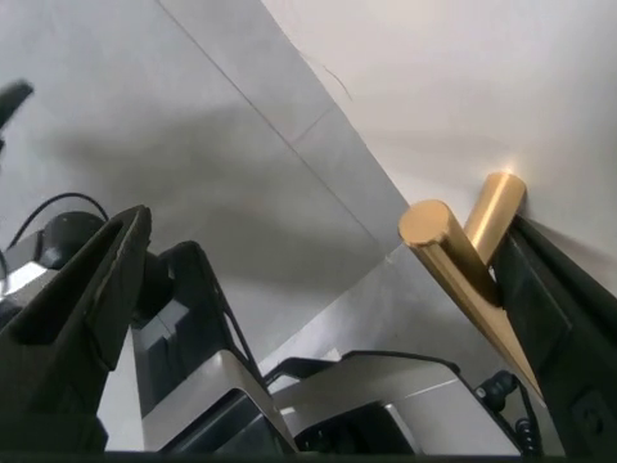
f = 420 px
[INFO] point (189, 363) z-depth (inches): 20
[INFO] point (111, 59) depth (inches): 25
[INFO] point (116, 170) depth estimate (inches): 29
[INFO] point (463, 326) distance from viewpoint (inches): 32
